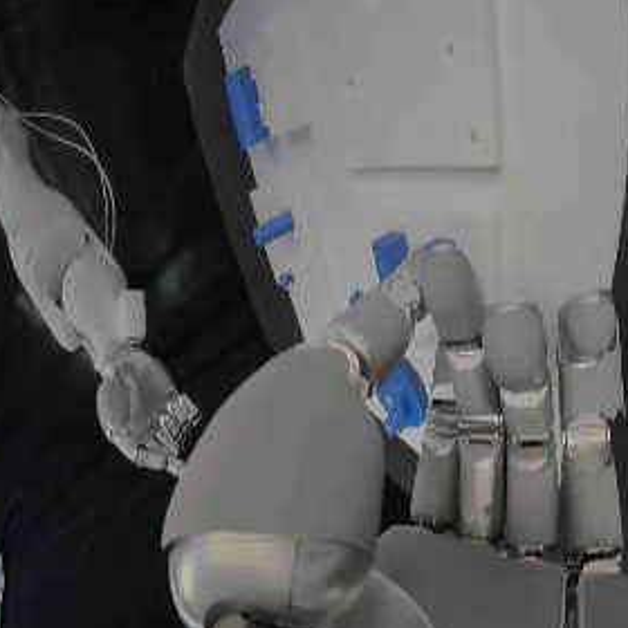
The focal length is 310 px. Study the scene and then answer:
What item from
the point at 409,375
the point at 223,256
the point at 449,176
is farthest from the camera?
the point at 223,256

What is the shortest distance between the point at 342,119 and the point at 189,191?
768 mm

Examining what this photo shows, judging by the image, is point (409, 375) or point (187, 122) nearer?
point (409, 375)

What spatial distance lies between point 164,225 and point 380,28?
861mm

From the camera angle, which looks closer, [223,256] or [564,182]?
[564,182]

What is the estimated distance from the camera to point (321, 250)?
28.7 cm

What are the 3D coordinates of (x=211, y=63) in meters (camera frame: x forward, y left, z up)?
(0.425, 0.178, 0.311)

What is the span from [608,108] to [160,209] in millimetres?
953

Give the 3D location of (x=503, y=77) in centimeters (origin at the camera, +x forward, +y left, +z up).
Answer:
(9.0, -6.7, 7.8)

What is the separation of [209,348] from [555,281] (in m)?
1.062

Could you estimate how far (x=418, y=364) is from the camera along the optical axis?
217 millimetres

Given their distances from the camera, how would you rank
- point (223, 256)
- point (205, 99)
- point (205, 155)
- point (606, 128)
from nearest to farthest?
point (606, 128) → point (205, 99) → point (205, 155) → point (223, 256)

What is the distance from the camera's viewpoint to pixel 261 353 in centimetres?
111.8

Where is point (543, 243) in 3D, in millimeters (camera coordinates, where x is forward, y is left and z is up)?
(100, -92, 26)

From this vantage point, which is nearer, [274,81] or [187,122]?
[274,81]

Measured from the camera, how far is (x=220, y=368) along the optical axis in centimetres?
109.6

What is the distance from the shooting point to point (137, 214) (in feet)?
2.679

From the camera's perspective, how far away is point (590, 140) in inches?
2.72

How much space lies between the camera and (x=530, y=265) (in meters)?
0.109

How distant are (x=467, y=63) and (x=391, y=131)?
0.178ft

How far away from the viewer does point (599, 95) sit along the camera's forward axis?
0.199ft

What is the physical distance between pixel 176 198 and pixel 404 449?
80.1 cm

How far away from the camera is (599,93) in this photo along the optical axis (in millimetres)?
61
